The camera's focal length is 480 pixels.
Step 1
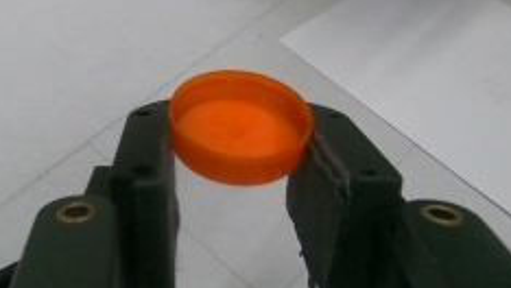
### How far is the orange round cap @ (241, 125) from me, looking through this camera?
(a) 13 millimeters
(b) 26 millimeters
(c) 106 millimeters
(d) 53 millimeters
(c)

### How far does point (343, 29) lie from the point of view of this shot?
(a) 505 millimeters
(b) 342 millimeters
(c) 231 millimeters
(c)

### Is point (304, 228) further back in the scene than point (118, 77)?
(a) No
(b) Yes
(a)

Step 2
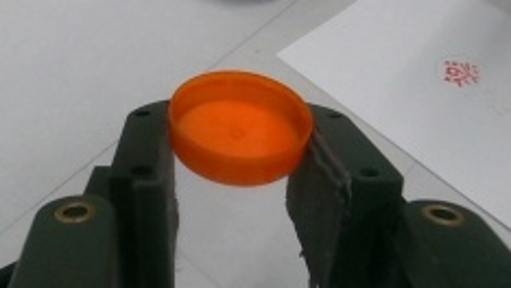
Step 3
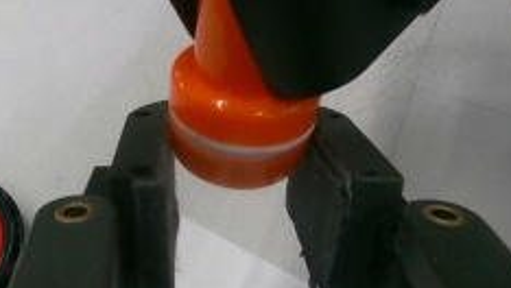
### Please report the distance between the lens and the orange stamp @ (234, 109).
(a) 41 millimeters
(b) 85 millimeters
(b)

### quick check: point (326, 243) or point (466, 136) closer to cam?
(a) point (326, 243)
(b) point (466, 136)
(a)

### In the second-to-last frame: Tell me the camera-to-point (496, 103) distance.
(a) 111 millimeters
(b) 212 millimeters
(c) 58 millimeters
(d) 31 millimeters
(b)

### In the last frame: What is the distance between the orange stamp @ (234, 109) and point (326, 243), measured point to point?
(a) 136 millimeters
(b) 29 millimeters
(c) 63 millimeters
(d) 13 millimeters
(b)

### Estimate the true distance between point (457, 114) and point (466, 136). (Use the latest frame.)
12 millimeters.

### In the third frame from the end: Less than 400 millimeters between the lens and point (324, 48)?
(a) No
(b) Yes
(b)

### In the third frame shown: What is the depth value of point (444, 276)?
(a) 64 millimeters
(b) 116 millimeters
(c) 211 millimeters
(a)

